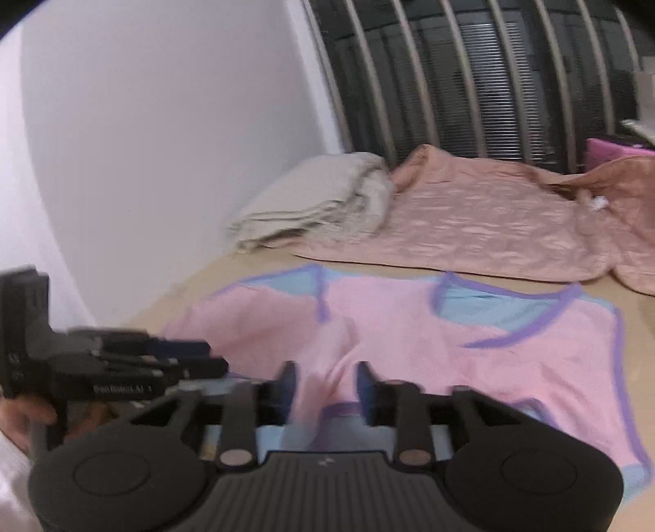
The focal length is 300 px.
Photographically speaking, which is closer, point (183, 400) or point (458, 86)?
point (183, 400)

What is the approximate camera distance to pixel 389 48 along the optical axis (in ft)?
2.194

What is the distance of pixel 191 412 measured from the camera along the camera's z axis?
0.231 feet

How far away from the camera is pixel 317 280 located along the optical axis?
410 millimetres

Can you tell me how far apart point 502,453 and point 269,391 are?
0.231 ft

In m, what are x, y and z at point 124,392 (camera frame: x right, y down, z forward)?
(-0.127, 0.060, 0.153)

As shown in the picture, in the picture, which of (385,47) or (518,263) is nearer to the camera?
(518,263)

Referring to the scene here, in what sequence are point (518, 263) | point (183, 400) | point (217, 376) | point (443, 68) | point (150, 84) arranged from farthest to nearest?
point (443, 68), point (150, 84), point (518, 263), point (217, 376), point (183, 400)

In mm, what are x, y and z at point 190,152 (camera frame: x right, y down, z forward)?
(-302, -317, 568)

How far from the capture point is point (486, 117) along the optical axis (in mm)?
665

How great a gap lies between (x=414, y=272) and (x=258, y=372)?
0.222 m

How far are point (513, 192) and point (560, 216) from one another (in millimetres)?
183

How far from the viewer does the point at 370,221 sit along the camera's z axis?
489 millimetres

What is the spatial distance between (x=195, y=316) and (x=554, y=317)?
1.448ft

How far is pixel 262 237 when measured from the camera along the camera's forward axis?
0.588m

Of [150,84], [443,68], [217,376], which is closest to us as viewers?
[217,376]

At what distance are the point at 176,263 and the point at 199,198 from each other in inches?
6.06

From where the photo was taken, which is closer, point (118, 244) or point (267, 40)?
point (118, 244)

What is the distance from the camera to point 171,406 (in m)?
0.074

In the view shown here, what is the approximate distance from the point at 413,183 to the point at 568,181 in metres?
0.411

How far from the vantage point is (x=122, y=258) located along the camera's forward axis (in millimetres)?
475

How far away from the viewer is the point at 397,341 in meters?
0.259

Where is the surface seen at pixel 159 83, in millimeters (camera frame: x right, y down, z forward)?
(-361, -460, 461)
